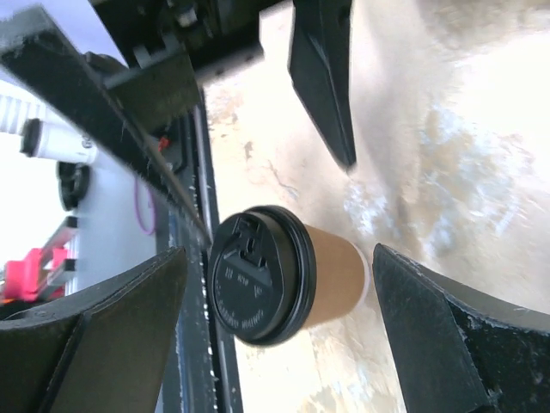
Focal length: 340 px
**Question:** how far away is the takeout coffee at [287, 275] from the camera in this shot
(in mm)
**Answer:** around 185 mm

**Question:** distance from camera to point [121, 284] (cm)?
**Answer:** around 9.7 cm

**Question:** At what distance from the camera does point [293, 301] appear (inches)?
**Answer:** around 7.4 in

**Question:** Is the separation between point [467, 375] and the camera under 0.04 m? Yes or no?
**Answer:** no

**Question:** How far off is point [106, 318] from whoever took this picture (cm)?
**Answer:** around 8.2 cm

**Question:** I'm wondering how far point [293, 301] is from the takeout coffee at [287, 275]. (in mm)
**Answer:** around 16 mm

